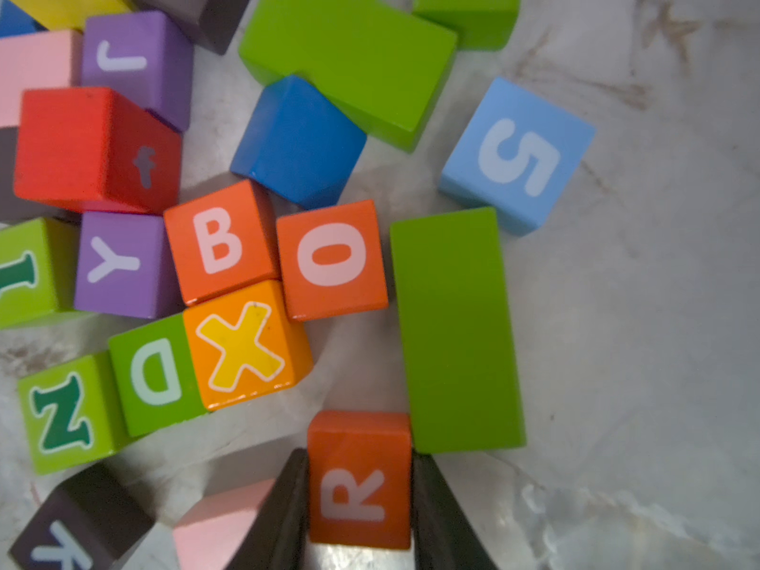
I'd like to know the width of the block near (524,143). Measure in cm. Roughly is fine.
3 cm
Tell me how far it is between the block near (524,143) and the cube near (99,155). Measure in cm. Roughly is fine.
11 cm
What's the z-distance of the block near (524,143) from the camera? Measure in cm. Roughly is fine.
8 cm
